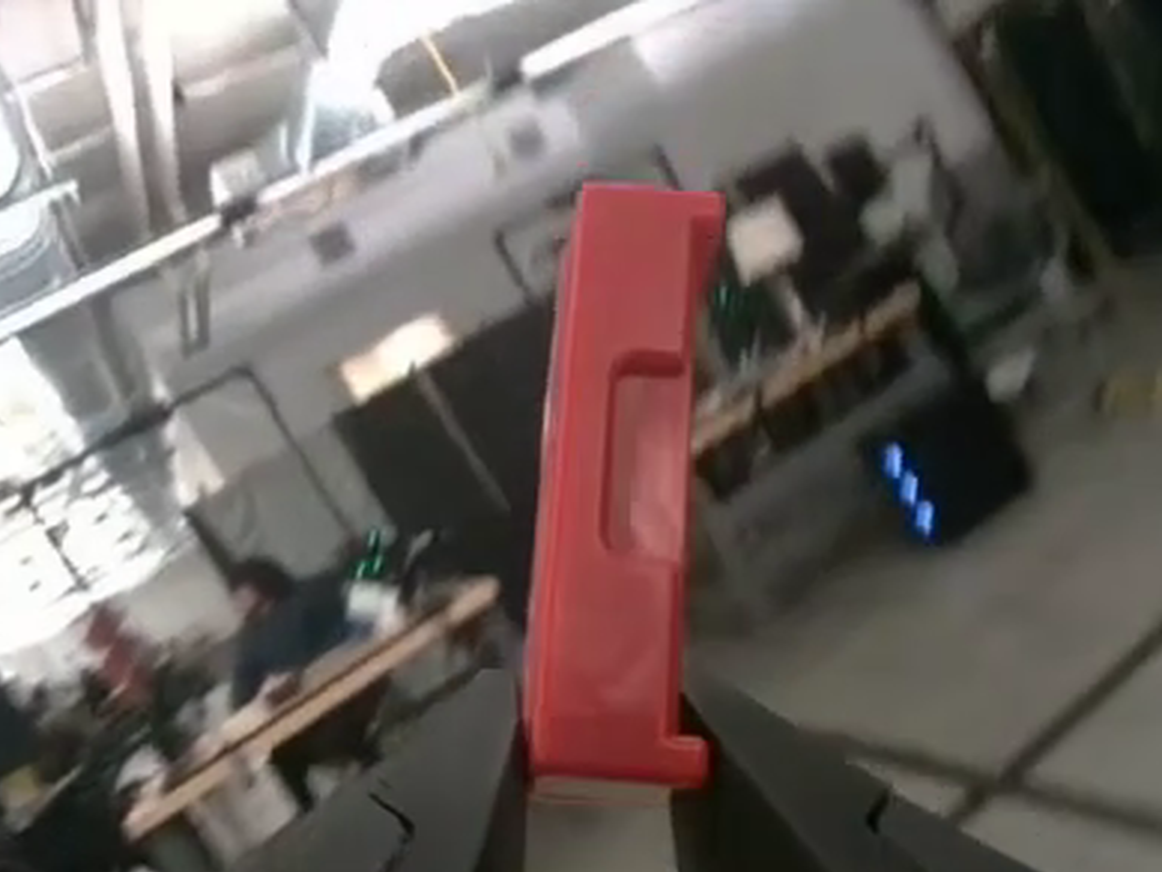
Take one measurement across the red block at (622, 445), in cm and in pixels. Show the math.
Physical span ≈ 5.8 cm
Endpoints: (615, 779), (628, 185)
Span in pixels = √((628 - 615)² + (779 - 185)²) = 594 px
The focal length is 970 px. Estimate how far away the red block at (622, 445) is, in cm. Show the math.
Depth = focal length × physical span / span in pixels = 970 × 5.8 / 594 = 9.5 cm
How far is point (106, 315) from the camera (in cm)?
375.2
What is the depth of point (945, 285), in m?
4.15
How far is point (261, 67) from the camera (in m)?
3.86
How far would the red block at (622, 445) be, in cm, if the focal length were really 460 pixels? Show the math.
Depth = focal length × physical span / span in pixels = 460 × 5.8 / 594 = 4.5 cm
